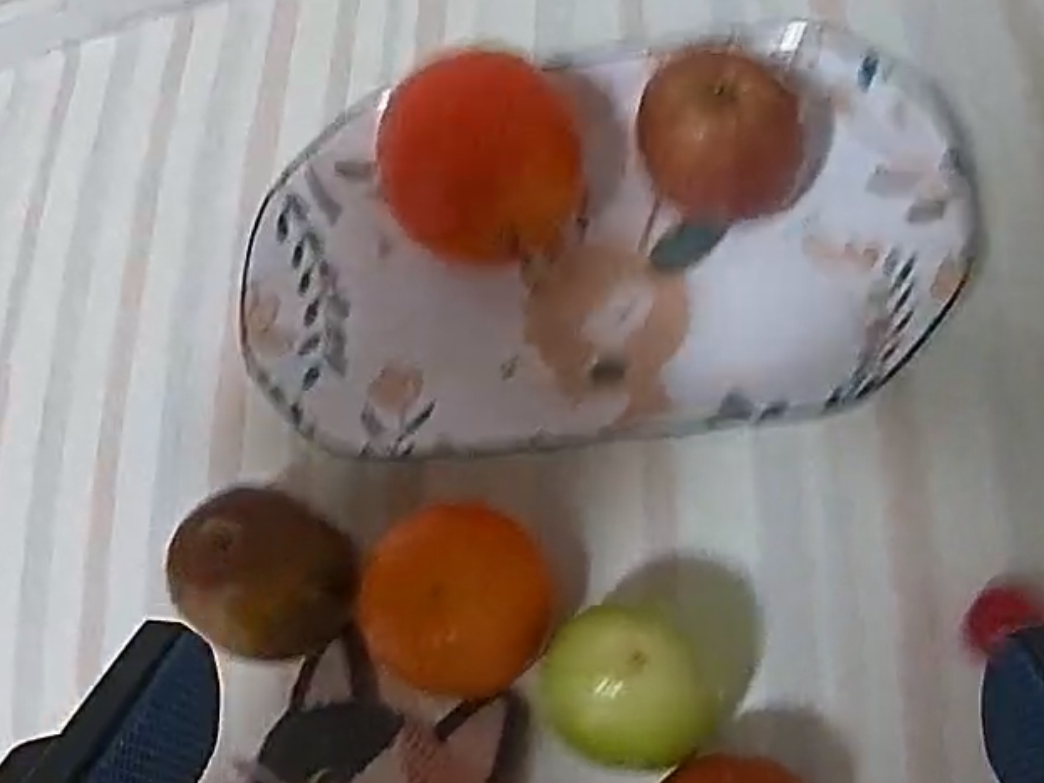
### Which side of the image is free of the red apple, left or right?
Left.

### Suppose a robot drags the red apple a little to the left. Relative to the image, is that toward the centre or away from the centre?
Toward the centre.

